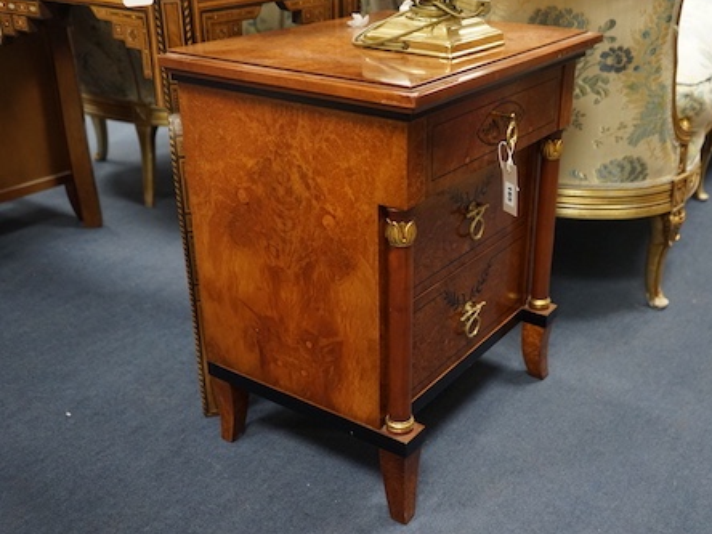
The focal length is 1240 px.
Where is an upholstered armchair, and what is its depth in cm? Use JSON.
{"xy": [116, 89], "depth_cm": 269.6}
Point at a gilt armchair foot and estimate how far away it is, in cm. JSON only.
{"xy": [659, 254], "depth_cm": 225.0}
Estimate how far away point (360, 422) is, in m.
1.666
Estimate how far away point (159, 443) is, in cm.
185.7
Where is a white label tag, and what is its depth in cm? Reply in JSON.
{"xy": [509, 180], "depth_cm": 167.8}
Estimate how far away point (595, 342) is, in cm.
216.8
